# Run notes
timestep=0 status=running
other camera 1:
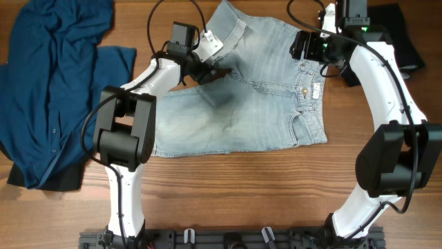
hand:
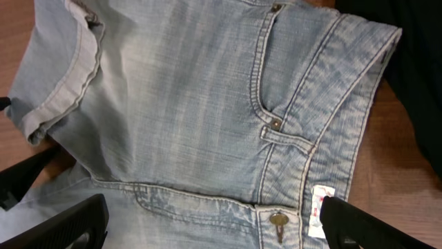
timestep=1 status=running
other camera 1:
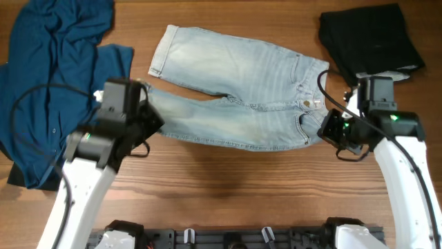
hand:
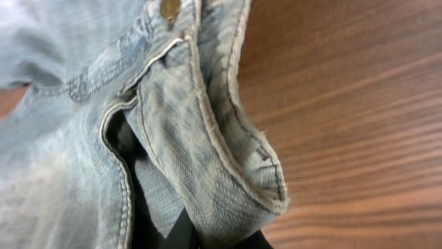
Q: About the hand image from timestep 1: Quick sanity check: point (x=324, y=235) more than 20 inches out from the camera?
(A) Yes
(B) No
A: (B)
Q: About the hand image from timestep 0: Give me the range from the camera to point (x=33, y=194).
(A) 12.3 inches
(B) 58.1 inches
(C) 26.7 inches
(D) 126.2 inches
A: (A)
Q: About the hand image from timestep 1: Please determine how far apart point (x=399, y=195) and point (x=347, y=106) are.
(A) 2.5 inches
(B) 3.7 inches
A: (B)
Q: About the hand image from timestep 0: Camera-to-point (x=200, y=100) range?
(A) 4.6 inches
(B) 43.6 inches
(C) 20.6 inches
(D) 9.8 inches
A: (D)
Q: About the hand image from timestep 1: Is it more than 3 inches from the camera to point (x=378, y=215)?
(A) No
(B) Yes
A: (B)
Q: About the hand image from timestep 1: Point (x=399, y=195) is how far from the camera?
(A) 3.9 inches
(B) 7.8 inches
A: (B)
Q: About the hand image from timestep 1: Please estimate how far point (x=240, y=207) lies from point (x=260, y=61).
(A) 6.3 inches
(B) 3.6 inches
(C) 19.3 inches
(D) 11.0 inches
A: (A)
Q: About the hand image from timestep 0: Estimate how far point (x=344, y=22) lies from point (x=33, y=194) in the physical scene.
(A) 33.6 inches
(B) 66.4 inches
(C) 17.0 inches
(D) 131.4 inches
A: (C)
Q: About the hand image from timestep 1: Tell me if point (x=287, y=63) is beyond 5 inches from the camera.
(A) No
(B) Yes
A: (B)
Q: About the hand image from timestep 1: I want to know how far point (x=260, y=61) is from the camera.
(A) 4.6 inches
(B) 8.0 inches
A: (B)
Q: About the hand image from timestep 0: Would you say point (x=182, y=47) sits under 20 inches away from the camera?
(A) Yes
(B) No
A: (A)
